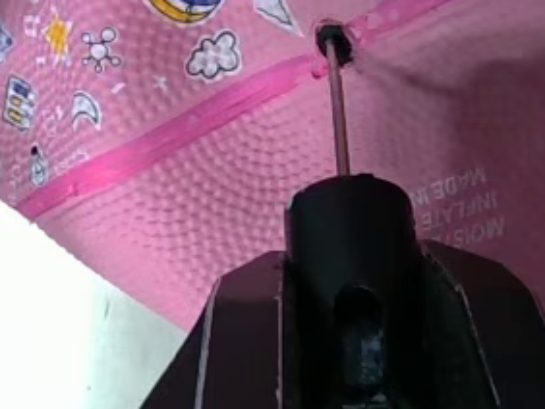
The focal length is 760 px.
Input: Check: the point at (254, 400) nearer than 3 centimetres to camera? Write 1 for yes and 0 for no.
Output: 0
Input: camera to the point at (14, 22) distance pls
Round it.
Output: 14 centimetres.
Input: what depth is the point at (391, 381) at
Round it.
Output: 8 centimetres.
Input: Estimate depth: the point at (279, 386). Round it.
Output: 7 centimetres.
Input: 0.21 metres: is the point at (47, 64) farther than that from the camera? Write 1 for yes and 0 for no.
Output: 0
